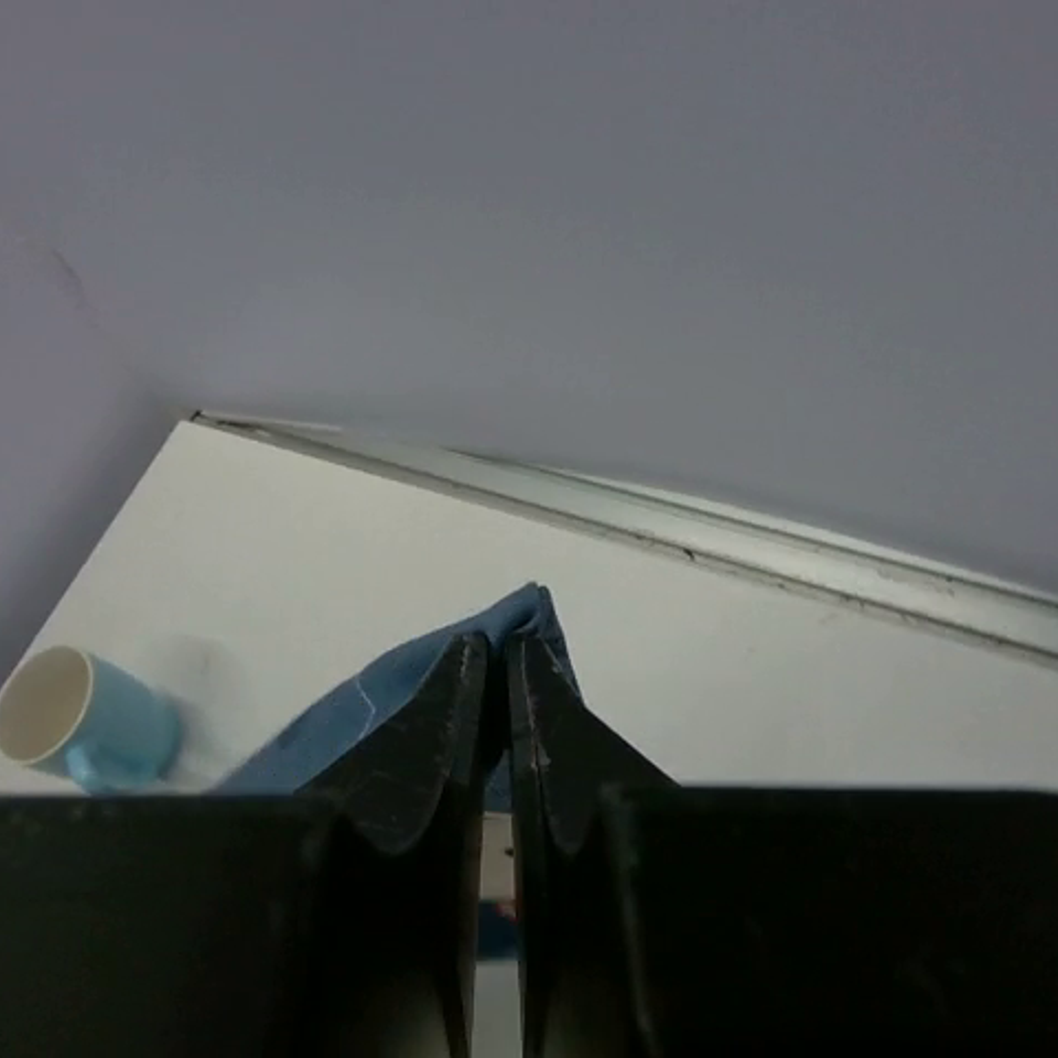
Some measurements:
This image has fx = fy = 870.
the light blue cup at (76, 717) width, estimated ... 7.4 cm
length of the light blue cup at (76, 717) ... 12.2 cm
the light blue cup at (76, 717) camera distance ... 59.4 cm
